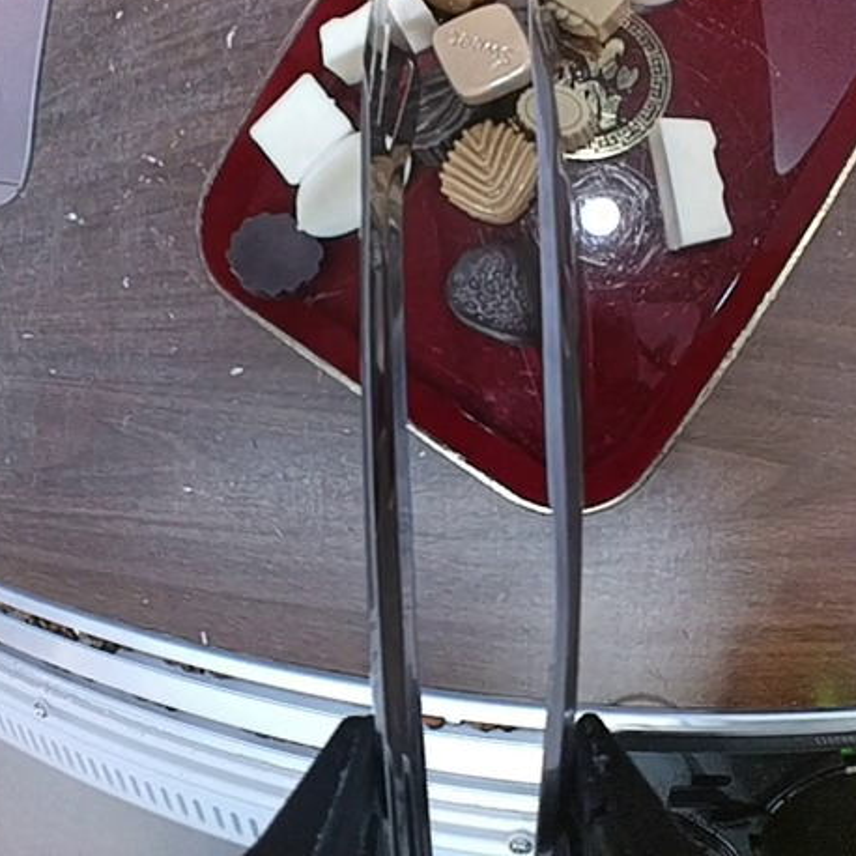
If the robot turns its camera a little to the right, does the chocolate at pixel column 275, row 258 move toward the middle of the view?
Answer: No
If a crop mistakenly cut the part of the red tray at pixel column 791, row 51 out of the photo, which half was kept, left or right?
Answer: Left
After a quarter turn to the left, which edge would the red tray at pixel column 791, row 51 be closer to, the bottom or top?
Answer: Top
